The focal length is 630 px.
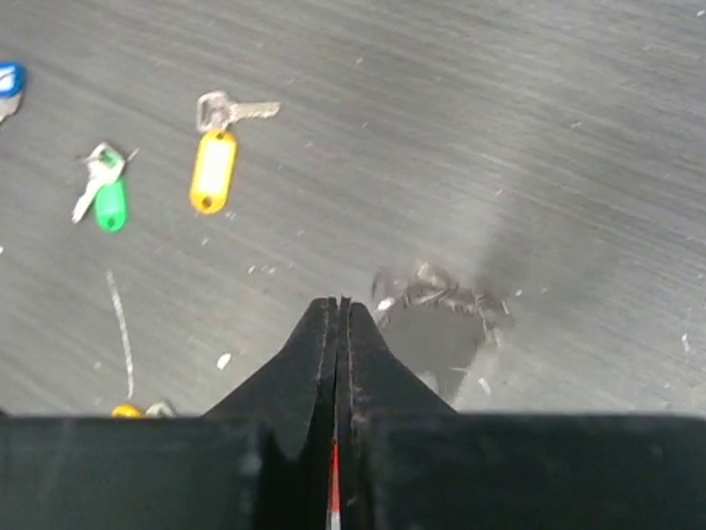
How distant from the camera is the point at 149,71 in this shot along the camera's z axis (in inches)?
14.84

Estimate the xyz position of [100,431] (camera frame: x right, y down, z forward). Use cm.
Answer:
(-1.4, 0.9, 3.5)

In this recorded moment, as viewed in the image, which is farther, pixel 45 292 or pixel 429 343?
pixel 45 292

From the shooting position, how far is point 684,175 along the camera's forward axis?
28.7cm

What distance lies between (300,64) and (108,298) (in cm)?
19.0

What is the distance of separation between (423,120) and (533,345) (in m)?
0.126

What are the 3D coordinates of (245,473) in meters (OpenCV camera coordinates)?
(-0.007, 0.013, 0.040)

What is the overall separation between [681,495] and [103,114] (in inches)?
16.21

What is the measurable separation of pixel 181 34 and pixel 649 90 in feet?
0.851

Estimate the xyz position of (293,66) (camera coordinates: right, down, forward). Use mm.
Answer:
(-33, -111, 346)

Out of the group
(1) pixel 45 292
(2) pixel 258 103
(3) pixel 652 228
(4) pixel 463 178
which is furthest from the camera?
(1) pixel 45 292

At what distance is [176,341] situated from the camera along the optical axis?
38.1 centimetres

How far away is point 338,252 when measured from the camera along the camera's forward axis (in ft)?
1.129

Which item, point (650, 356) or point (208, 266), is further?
point (208, 266)

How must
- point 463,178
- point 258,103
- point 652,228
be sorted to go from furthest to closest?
point 258,103 > point 463,178 > point 652,228

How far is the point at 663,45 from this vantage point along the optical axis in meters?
0.286

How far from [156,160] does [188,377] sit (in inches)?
5.21

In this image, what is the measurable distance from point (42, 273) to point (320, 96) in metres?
0.223

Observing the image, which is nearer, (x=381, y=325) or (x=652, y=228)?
(x=652, y=228)

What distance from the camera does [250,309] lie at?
1.193 feet

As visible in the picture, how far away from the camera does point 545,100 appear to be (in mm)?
304

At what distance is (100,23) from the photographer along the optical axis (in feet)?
1.270

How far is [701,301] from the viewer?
0.945ft
